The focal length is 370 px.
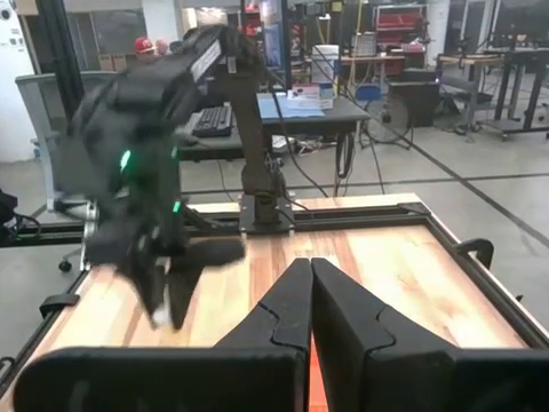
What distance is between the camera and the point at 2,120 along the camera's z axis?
3.740 metres

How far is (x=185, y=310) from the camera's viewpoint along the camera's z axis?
1.355 feet

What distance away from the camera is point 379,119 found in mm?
4378

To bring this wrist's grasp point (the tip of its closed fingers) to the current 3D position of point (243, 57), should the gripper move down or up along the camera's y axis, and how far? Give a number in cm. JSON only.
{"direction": "up", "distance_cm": 24.5}

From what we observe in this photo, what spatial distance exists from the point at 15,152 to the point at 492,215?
4540 mm

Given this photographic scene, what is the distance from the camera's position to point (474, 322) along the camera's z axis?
57.0 cm

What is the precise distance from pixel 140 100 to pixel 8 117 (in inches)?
169.57

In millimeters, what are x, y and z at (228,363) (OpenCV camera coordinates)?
(-4, 15, 36)

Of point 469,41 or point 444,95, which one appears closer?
point 469,41

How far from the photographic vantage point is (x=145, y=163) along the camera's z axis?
0.341 m

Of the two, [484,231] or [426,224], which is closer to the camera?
[426,224]

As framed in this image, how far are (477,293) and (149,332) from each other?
54.6 cm

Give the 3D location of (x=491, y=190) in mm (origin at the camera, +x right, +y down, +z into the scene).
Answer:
(1833, -130, 3124)

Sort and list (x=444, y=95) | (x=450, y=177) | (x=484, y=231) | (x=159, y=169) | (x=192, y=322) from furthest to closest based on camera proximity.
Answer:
1. (x=444, y=95)
2. (x=450, y=177)
3. (x=484, y=231)
4. (x=192, y=322)
5. (x=159, y=169)

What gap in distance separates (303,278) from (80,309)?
659mm

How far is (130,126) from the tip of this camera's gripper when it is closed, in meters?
0.283

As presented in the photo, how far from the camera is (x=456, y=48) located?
423.3 cm

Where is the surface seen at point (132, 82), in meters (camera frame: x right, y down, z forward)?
(-0.143, -0.123, 0.373)

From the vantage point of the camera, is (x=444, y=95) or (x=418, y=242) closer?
(x=418, y=242)

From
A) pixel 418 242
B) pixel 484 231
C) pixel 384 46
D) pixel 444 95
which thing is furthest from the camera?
pixel 444 95

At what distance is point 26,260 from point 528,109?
5149 mm

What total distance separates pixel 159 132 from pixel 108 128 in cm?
5.4

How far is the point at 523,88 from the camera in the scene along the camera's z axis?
438.7 centimetres

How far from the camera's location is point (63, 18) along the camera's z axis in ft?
2.187

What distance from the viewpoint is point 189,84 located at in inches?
15.68

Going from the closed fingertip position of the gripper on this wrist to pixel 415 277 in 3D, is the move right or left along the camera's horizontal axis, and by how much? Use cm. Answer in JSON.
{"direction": "right", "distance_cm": 24.8}

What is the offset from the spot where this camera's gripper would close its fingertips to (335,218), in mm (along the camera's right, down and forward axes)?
(134, 9, 773)
